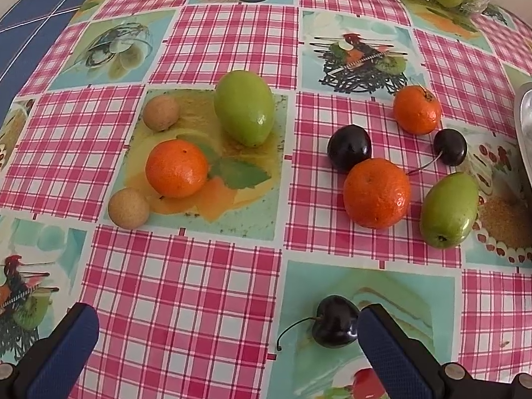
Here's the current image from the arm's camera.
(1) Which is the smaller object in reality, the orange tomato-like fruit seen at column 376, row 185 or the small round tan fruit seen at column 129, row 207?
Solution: The small round tan fruit
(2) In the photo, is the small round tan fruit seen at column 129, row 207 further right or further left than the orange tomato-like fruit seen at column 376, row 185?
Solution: Left
